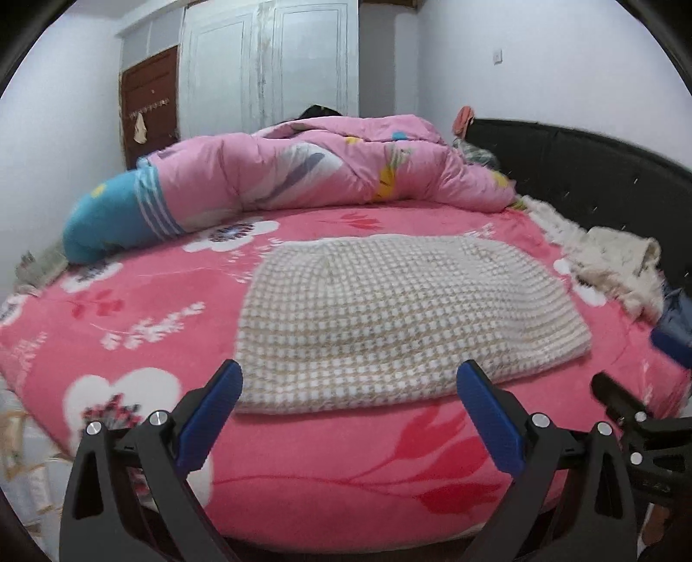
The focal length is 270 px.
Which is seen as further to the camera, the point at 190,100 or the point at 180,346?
the point at 190,100

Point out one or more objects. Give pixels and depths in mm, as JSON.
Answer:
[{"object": "folded checked garment", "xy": [389, 311], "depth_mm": 276}, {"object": "pink floral bedspread", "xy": [130, 311], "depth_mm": 336}, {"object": "bunched pink quilt", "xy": [303, 169], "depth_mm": 687}]

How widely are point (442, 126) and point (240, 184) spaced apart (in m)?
1.928

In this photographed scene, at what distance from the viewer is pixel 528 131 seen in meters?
0.794

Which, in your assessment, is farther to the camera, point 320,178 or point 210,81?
point 210,81

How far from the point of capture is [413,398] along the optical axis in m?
0.223

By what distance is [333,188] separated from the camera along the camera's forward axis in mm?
724

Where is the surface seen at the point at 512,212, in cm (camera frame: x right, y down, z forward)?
(55.7, -26.4, 74.3)

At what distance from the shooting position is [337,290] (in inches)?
12.29

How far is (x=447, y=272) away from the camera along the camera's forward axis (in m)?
0.325

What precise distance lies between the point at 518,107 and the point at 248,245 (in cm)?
135.3

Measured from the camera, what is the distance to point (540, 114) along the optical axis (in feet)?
2.396

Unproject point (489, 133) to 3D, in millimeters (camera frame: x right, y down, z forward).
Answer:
(772, -856, 1107)

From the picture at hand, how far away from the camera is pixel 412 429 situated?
20.8 cm

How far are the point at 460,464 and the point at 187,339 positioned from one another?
1.093ft

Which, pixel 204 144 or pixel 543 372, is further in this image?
pixel 204 144

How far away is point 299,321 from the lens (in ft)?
0.919

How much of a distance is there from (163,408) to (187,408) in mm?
203
